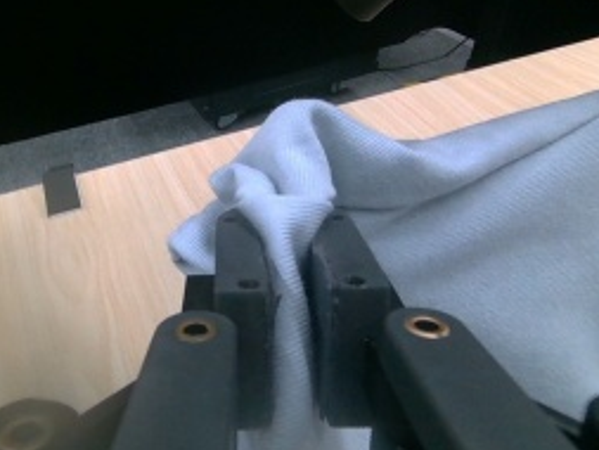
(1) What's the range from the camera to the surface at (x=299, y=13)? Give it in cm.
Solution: 135.7 centimetres
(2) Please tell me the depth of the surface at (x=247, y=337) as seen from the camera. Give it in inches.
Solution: 3.0 inches
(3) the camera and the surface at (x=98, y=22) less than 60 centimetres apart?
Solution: No
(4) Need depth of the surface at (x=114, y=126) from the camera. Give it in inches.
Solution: 62.3 inches
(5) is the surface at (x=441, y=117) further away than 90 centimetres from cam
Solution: No
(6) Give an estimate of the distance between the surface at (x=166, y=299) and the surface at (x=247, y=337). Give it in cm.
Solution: 19.4 centimetres
